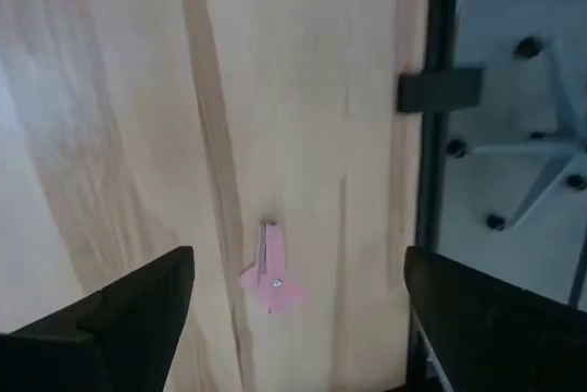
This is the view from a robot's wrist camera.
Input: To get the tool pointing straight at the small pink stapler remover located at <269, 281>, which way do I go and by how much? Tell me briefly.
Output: Roughly 10 mm to the left and 80 mm down.
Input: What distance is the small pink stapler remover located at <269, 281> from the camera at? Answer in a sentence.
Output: The depth is 242 mm.
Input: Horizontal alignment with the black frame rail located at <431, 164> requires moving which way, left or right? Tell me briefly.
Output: Confirmed: right.
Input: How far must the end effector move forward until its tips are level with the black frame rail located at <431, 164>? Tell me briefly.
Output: The black frame rail located at <431, 164>: 139 mm.
